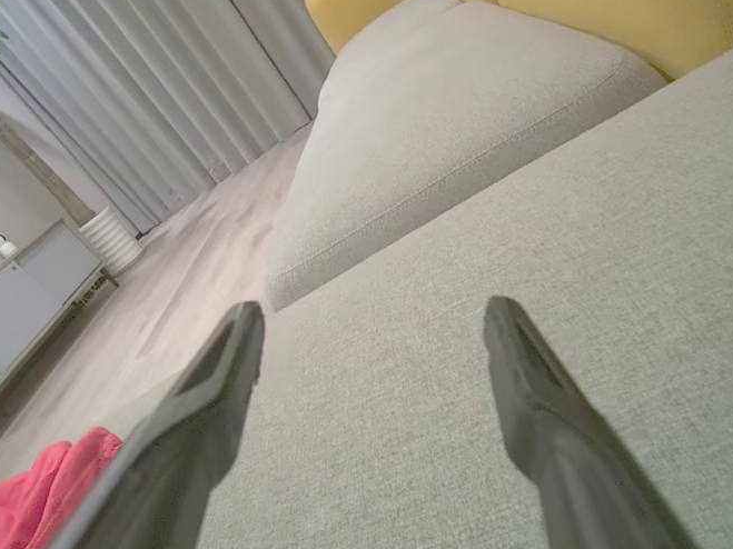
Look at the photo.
### Please tell me the depth of pixel x=582, y=112 as seen from the camera. Use centimeters. Digits only.
61.8

### Distance of pixel x=319, y=261 from the lens, in centimeters? Digits only.
71.4

### Where along the depth axis is pixel x=20, y=405, counting from the camera, in centimeters? Digits only.
240.9

### Estimate the true distance between pixel x=20, y=405 and pixel x=535, y=410. Use centimeters. Digits only.
285.9

### I want to know how far pixel x=597, y=359 is from the camera. Use centimeters. Digits only.
24.0

